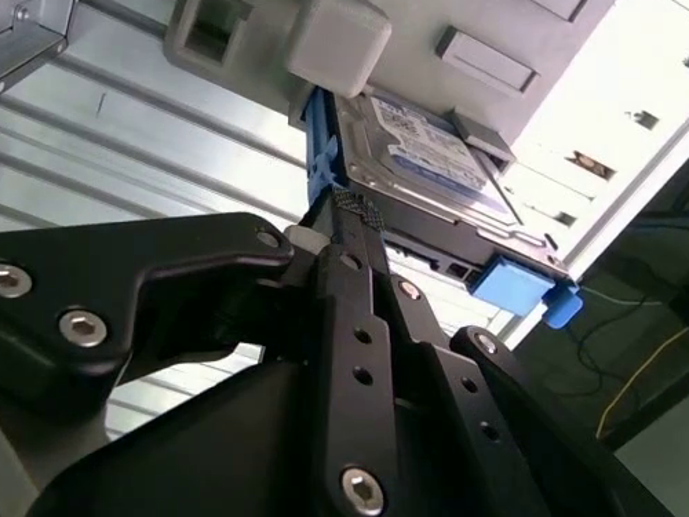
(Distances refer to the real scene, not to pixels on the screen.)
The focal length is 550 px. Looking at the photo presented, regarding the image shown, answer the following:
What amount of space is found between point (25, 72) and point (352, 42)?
178 millimetres

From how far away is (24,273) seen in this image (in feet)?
0.235

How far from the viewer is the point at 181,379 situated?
466mm

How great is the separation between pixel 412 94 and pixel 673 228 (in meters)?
1.295

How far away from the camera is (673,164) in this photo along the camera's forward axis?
377 mm

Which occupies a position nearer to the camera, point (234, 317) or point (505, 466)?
point (505, 466)

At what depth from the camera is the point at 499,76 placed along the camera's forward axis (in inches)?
12.54

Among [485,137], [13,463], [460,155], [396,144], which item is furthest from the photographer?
[485,137]

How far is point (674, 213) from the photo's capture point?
1.335m

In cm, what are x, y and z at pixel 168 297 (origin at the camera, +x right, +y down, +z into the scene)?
(-3.0, 0.7, 9.1)

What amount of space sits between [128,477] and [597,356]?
176.6cm

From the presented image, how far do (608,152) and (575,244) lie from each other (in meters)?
0.073

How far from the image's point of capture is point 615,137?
365 millimetres

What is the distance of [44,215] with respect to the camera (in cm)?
36.7

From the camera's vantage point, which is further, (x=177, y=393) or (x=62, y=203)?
(x=177, y=393)

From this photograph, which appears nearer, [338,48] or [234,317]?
[234,317]

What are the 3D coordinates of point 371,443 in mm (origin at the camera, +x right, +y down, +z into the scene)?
(3, 24, 72)

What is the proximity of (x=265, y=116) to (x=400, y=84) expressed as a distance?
0.085m

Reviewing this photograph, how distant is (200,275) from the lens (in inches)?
3.75

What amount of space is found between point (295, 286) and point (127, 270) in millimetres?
38

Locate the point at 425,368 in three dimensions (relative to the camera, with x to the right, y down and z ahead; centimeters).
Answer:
(1.4, 2.0, 10.0)

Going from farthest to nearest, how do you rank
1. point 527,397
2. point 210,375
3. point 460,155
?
1. point 210,375
2. point 460,155
3. point 527,397

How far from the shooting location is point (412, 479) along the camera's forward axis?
0.079 m
